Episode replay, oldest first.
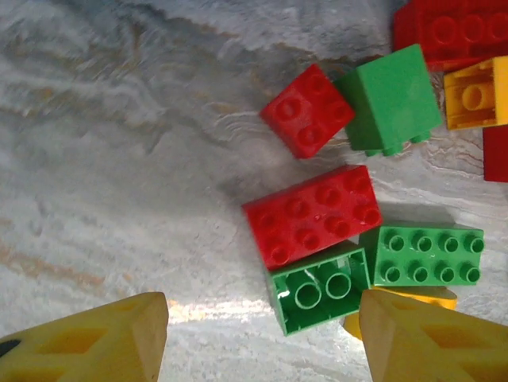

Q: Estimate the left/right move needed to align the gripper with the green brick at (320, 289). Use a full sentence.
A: The lateral move that lines the hand up with the green brick at (320, 289) is 1.2 inches right.
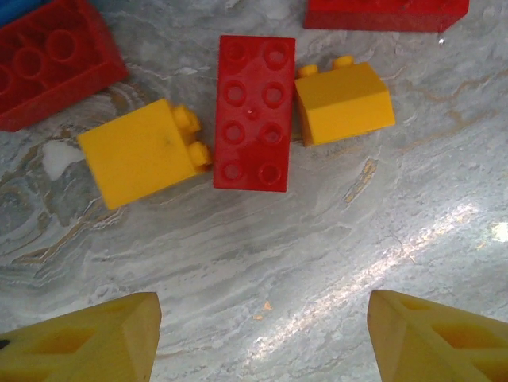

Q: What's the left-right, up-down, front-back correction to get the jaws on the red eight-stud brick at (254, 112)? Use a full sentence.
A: For the jaws to reach the red eight-stud brick at (254, 112), they need to travel 0.1 inches left, 1.8 inches up and 2.4 inches forward.
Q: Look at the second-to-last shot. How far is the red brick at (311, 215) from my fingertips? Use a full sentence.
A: The gap from the gripper tips to the red brick at (311, 215) is around 2.5 inches.
